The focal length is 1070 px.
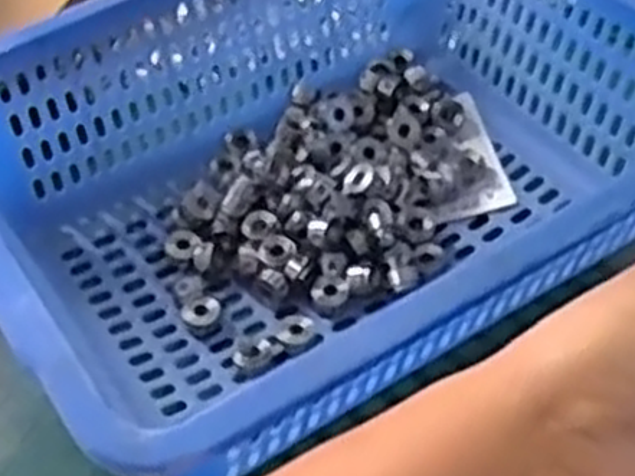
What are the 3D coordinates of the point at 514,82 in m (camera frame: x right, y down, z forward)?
(0.117, -0.093, 0.639)

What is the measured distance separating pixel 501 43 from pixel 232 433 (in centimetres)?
34.0

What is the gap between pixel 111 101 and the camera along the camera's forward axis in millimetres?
594

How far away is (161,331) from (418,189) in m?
0.164

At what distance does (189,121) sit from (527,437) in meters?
0.344

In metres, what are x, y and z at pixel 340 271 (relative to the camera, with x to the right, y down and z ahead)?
(0.012, 0.017, 0.572)

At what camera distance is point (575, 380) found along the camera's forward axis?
0.335 metres

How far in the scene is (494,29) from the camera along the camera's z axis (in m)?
0.641

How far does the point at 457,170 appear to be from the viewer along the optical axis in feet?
2.036

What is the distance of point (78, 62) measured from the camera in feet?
1.875

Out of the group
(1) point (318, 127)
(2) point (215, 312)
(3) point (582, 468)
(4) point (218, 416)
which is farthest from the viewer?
(1) point (318, 127)

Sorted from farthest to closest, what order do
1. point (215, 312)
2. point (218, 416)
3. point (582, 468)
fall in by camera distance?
point (215, 312), point (218, 416), point (582, 468)

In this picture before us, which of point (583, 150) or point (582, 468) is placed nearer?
point (582, 468)

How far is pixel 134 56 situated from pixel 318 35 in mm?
122

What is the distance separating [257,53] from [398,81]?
0.088 m

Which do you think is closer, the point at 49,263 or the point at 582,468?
the point at 582,468

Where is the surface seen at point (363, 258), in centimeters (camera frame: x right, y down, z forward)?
(2.4, 1.0, 57.5)

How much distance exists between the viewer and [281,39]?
0.633m

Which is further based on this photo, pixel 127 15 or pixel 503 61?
pixel 503 61

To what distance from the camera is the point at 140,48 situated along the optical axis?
587 mm

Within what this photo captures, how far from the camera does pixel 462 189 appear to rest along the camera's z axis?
612mm

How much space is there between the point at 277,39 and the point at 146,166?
0.109 m

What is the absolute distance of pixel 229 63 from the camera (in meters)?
0.618
